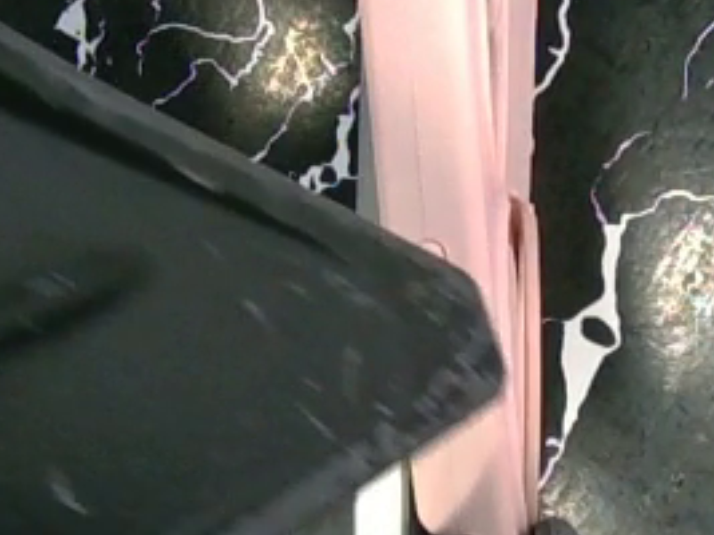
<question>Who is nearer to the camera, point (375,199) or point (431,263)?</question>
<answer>point (431,263)</answer>
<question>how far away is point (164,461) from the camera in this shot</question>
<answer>0.077 m</answer>
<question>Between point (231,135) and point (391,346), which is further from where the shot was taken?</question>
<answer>point (231,135)</answer>
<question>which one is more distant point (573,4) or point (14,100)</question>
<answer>point (573,4)</answer>
